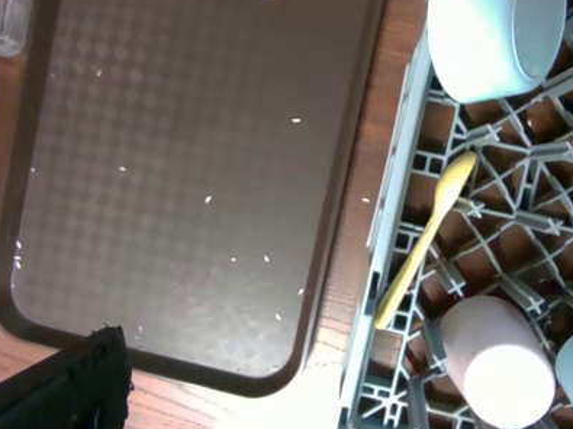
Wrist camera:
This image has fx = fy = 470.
The z-distance from the camera to the spot at (551, 387) is 280 millimetres.
The z-distance from the camera to the spot at (263, 203) is 419 millimetres.
The z-distance from the camera to the spot at (511, 73) is 276 millimetres.
The z-distance from the camera to the spot at (161, 158) is 435 millimetres.
